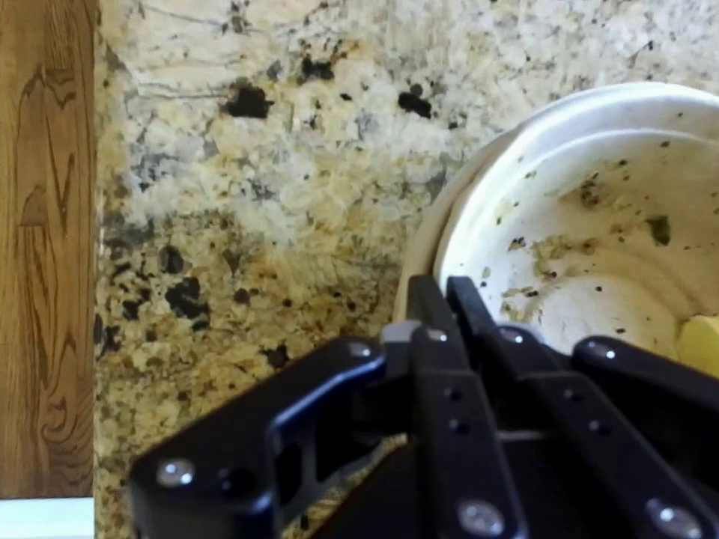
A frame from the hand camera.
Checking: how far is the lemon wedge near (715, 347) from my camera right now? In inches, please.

8.8 in.

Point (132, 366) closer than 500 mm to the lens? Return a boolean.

True

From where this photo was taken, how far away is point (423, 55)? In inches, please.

10.4 in.

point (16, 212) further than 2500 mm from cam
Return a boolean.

False

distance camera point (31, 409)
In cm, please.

113.6 cm.

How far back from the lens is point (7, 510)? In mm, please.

1094 mm.

